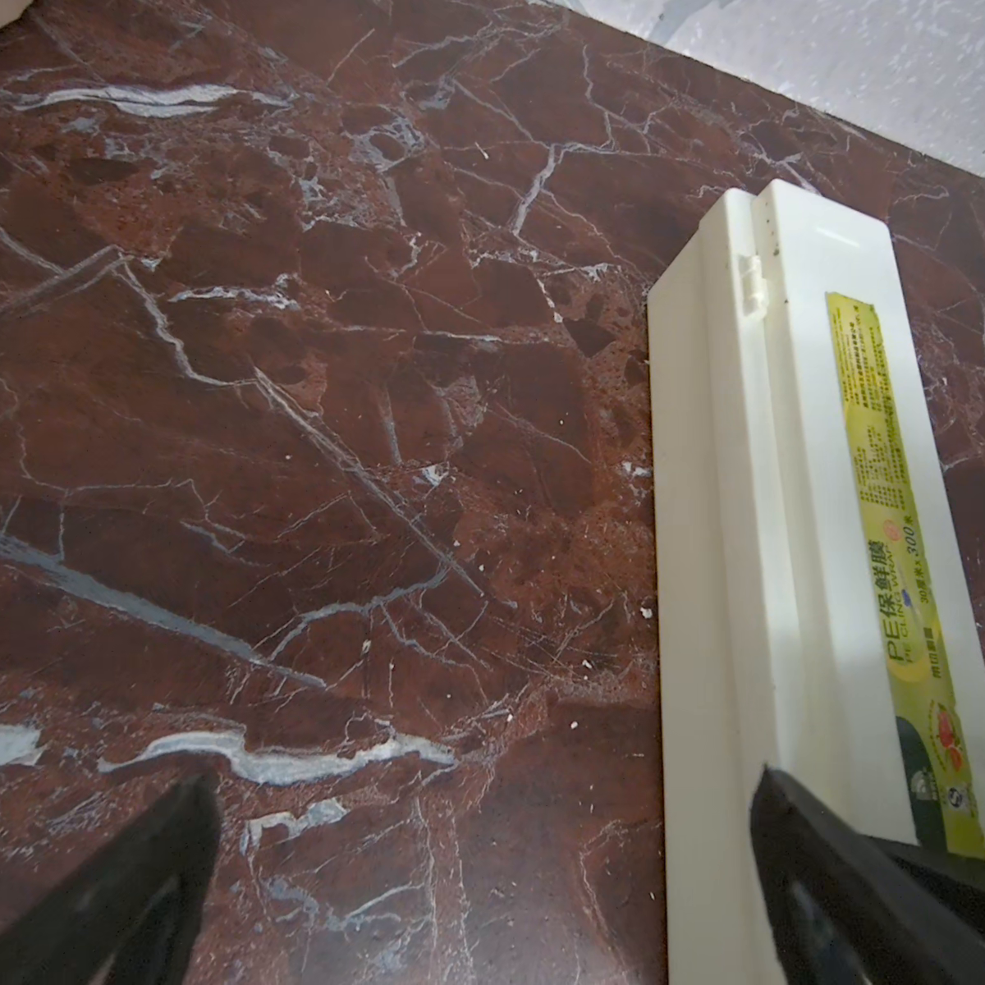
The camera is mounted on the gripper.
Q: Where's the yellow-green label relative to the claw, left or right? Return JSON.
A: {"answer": "right"}
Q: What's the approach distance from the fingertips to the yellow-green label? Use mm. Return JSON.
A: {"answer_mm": 122}
